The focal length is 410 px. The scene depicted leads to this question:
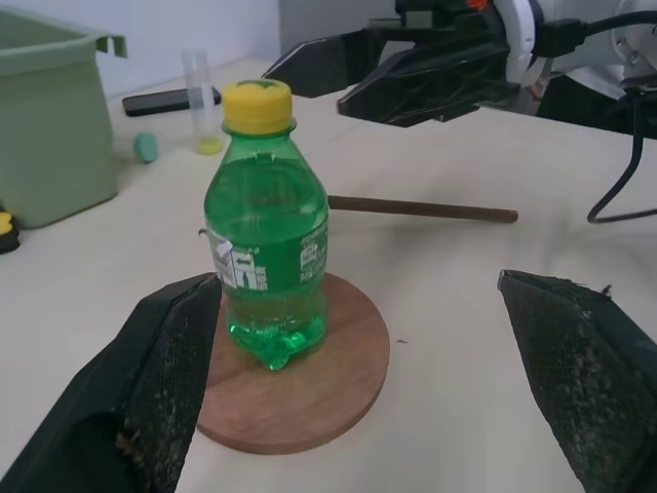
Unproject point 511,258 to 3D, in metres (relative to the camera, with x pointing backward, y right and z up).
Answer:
(-0.337, 0.151, -0.007)

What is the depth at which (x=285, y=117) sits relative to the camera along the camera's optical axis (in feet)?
0.532

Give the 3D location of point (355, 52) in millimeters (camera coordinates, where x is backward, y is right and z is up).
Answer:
(-224, 15, 109)

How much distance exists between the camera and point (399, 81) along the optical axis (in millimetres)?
169

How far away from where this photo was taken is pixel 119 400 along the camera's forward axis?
5.6cm

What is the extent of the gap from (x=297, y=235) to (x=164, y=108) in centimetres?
53.1

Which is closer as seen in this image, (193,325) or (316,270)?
(193,325)

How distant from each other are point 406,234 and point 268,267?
0.204 meters

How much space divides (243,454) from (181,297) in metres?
0.166

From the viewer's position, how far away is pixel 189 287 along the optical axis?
3.21 inches

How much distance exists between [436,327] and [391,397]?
6.5 cm

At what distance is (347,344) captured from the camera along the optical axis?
0.832 ft

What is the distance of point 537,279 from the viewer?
0.085 metres

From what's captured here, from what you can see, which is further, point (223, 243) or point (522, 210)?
point (522, 210)

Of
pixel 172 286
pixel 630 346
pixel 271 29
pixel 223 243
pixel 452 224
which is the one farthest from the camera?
pixel 271 29

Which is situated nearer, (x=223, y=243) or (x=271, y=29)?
(x=223, y=243)

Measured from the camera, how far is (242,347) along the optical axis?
0.230 meters

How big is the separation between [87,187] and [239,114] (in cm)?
30.5

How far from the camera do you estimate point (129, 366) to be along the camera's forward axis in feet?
0.198

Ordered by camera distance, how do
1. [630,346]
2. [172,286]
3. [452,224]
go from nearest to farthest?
[630,346] → [172,286] → [452,224]

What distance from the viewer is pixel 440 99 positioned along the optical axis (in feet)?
0.599

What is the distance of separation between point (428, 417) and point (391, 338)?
0.058m

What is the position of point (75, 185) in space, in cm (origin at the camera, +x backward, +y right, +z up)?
(-37.8, -23.8, 6.1)
